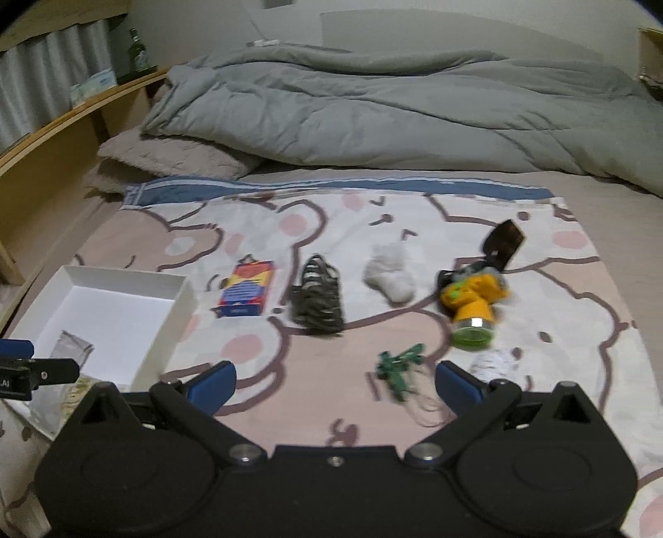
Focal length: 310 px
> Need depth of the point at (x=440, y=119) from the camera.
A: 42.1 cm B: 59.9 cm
B
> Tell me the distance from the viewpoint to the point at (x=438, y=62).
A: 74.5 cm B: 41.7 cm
A
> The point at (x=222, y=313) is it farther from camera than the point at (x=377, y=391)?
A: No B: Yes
B
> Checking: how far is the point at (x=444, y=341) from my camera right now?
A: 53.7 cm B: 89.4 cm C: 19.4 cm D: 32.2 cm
D
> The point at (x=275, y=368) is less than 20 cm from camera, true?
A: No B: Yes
A
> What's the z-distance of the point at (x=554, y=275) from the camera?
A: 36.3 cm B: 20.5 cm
A
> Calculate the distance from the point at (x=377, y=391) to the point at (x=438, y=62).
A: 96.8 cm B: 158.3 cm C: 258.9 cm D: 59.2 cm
A
